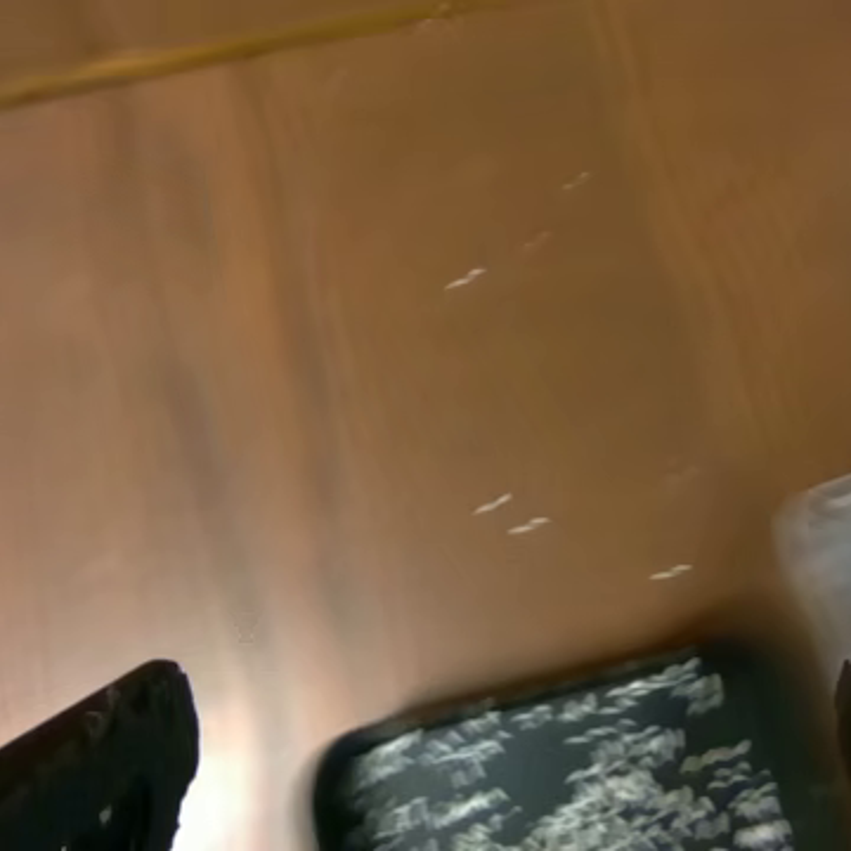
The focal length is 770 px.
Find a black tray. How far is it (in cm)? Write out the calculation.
Pixel: (651, 755)
Edges: (332, 748), (809, 748)
Span in pixels = 809 − 332 = 477 px
True span ≈ 20.1 cm
Depth = focal length × true span / span in pixels = 770 × 20.1 / 477 = 32.4 cm
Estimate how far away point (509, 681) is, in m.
0.331
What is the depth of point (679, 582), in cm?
34.6
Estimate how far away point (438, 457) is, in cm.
36.0
